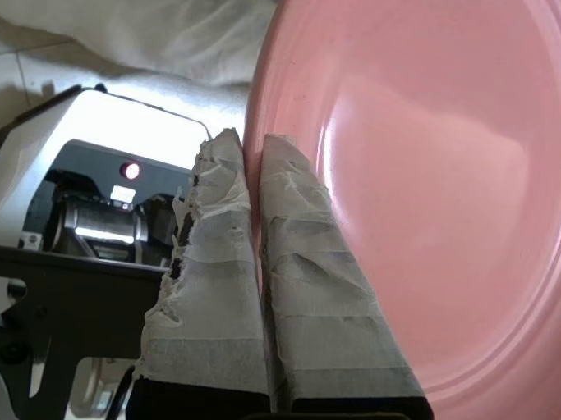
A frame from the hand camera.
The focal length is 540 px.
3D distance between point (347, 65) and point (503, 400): 13.8 cm
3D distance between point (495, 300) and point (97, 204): 82.9 cm
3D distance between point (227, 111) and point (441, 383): 111.9 cm
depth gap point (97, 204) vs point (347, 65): 76.7 cm
